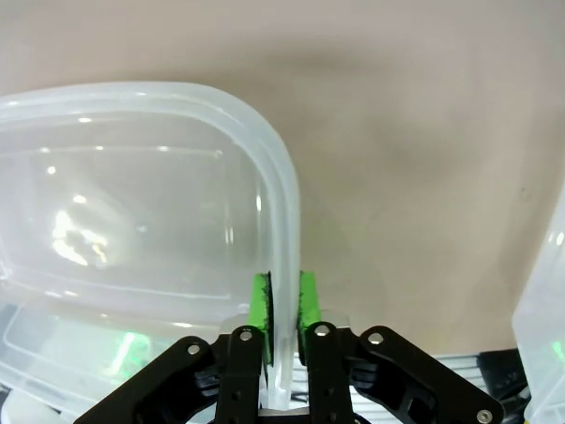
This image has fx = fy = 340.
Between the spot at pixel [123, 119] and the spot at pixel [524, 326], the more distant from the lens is the spot at pixel [524, 326].
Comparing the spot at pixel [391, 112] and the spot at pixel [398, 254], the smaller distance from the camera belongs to the spot at pixel [391, 112].
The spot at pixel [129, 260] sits 22.9 cm from the camera.
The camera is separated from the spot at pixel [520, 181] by 18.3 cm.
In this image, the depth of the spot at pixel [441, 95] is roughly 16.7 cm.
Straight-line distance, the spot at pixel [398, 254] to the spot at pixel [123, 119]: 19.3 cm.
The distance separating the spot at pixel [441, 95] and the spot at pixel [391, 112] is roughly 3.1 cm.
